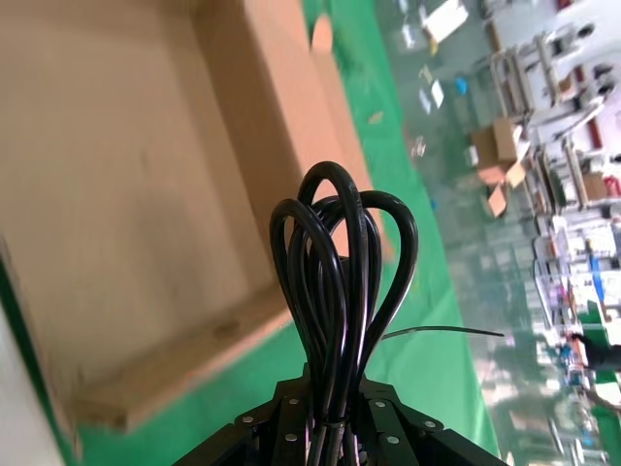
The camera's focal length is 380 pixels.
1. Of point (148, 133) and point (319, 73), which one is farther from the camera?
That would be point (319, 73).
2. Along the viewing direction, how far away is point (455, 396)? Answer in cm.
It's 57.6 cm away.
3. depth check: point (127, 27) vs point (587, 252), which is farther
Point (587, 252) is further away.
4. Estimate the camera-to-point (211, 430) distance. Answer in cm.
Approximately 24.1 cm.
